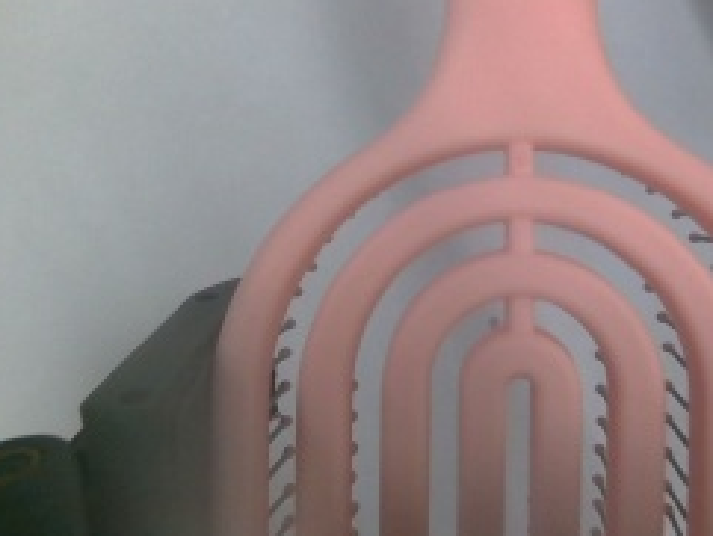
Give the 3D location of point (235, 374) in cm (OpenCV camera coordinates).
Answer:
(-1.3, 1.2, 7.5)

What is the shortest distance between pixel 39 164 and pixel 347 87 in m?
0.099

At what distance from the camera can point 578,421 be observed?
0.067 m

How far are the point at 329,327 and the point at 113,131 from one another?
16.5 cm

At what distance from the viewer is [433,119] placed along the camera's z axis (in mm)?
69

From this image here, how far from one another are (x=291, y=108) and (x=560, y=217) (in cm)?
15.0

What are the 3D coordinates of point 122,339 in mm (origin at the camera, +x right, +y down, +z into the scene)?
(-71, 22, 209)

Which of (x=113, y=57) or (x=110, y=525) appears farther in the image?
(x=113, y=57)

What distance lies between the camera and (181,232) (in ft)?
0.680

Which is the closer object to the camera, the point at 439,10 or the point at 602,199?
the point at 602,199

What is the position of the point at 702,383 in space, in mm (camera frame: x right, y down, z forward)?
(37, 12, 64)

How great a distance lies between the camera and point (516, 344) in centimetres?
6.8

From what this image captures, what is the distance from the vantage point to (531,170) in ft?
0.222

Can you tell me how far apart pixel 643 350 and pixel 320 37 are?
0.166 m

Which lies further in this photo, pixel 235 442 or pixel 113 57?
pixel 113 57

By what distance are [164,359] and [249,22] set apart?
0.517 feet

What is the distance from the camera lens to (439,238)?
7.2cm

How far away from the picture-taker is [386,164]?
0.236 ft

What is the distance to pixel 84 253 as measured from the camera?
0.694ft

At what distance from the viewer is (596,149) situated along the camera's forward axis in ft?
0.216
